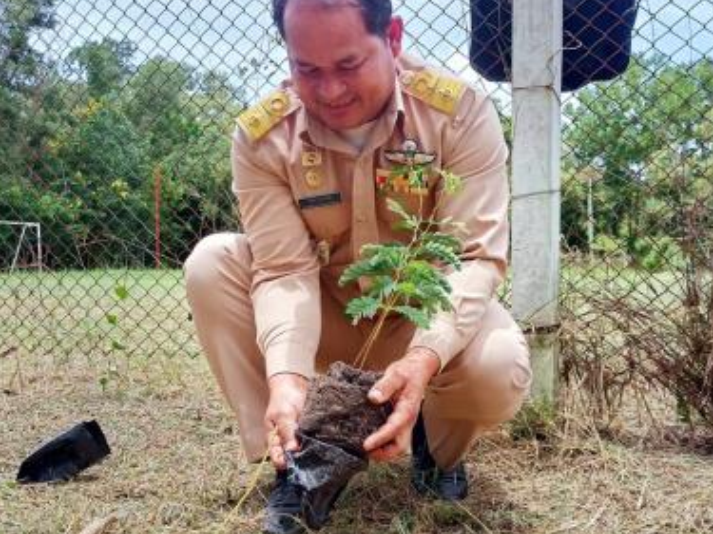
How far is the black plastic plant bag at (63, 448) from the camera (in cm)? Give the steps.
Opposite edges: (17, 482), (103, 430)
True size ≈ 28.7 cm
Size in pixels = √((103 - 17)² + (482 - 430)²) = 100 px
Focal length ≈ 870 px
Depth = focal length × true size / size in pixels = 870 × 28.7 / 100 = 249.7 cm
